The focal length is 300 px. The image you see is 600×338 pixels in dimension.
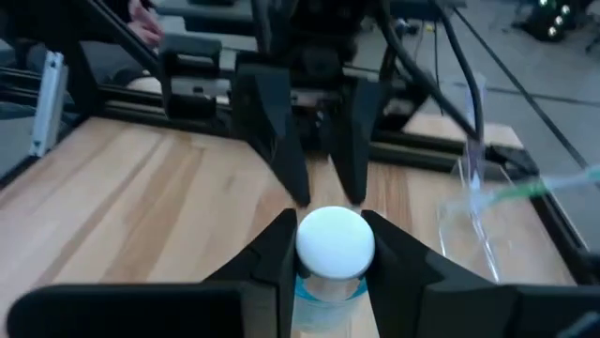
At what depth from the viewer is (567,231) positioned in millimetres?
398

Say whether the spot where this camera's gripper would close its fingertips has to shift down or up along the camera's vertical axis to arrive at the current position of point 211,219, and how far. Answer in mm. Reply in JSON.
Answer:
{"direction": "down", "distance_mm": 44}

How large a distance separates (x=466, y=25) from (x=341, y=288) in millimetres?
4838

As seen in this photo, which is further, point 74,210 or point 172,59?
point 74,210

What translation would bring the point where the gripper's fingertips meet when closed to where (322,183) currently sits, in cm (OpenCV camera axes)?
(2.1, 0.2, 34.0)

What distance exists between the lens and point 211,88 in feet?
0.60

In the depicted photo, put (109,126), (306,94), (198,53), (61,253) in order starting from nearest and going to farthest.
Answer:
1. (198,53)
2. (306,94)
3. (61,253)
4. (109,126)

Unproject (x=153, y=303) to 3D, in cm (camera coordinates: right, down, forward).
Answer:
(-1.7, 1.5, 3.4)

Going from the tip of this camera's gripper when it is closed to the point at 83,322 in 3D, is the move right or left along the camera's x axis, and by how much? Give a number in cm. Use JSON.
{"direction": "left", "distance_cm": 3.6}

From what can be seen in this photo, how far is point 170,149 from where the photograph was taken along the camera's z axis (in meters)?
0.47

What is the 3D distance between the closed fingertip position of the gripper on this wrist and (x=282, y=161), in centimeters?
5.9

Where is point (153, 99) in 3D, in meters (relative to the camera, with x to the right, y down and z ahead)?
(-0.262, -0.126, 0.538)

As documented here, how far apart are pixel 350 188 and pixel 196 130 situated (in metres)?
0.40

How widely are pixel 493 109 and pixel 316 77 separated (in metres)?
2.75

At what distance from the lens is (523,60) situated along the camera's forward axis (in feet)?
10.65

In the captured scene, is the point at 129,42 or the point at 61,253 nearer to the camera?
the point at 61,253

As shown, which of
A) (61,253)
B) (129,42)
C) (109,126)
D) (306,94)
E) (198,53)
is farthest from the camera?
(109,126)

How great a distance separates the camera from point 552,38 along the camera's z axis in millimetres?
3748

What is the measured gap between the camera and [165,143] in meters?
0.48

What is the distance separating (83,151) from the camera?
0.45m

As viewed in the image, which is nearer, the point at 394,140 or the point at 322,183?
the point at 322,183

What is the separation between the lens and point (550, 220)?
41.8 cm

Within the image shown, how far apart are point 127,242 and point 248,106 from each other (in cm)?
26.9

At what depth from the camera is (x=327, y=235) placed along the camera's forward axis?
0.273 feet

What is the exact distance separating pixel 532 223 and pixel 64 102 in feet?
2.44

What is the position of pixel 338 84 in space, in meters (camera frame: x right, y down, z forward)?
(0.026, -0.057, 0.205)

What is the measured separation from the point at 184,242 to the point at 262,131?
236 millimetres
